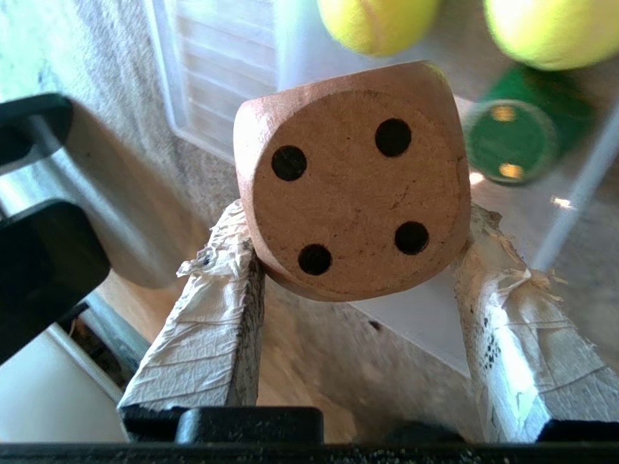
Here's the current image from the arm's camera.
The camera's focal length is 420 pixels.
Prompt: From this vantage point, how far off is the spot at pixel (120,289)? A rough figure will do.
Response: 116 cm

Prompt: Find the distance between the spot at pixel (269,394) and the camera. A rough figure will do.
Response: 77 cm

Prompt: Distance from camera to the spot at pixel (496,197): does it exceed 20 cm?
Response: yes

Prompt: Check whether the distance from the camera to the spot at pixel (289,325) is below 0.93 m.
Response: yes

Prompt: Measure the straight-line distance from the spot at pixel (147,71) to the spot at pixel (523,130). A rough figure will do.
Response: 46 cm

